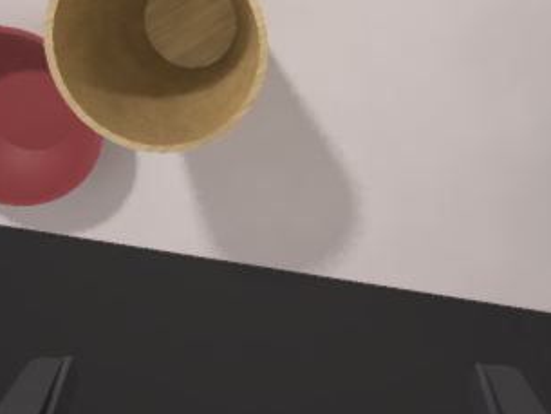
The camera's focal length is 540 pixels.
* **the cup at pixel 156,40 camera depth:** 29cm.
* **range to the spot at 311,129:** 32cm.
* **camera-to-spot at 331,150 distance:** 33cm.
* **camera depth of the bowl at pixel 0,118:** 31cm.
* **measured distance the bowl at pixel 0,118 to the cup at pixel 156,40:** 10cm.
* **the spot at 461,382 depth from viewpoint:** 40cm.
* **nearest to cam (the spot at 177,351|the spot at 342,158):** The spot at 342,158.
